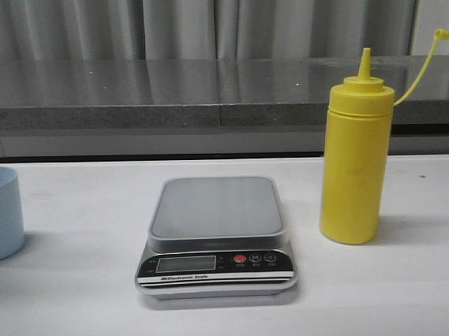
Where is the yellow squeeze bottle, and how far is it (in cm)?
(361, 110), 36.8 cm
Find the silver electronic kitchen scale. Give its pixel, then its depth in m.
(218, 248), 0.378 m
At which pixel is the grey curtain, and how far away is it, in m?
(24, 30), 1.263 m
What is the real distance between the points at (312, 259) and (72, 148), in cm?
47.9
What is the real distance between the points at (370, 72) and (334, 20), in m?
0.977
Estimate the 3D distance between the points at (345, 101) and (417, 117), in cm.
32.2
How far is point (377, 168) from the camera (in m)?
0.391
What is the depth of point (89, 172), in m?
0.622
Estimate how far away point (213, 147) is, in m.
0.674
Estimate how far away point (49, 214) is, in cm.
49.5
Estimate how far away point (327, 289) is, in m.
0.357
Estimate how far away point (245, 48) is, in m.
1.194
